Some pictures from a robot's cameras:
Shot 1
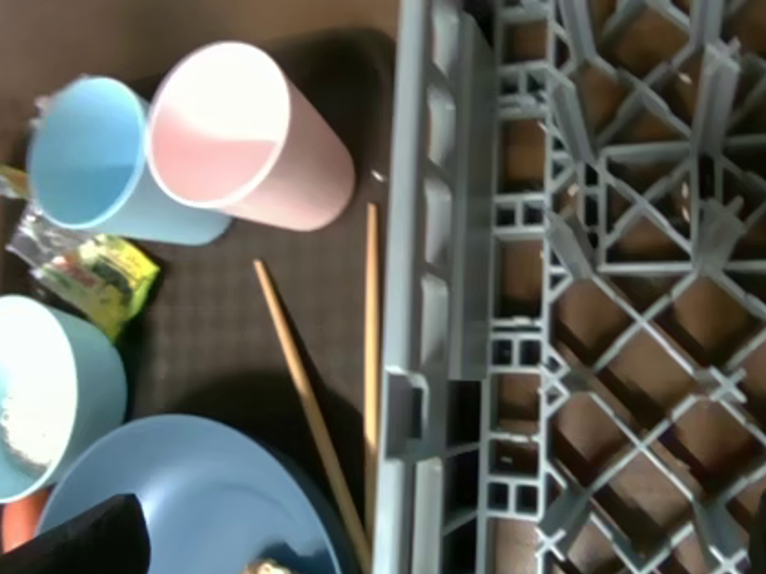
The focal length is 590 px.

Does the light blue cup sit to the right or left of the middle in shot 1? Left
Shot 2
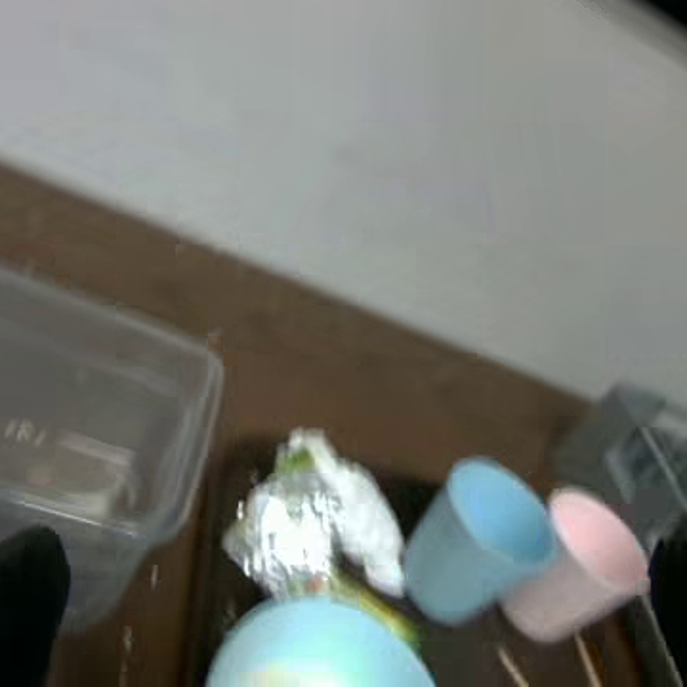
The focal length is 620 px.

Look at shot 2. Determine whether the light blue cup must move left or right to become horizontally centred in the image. Left
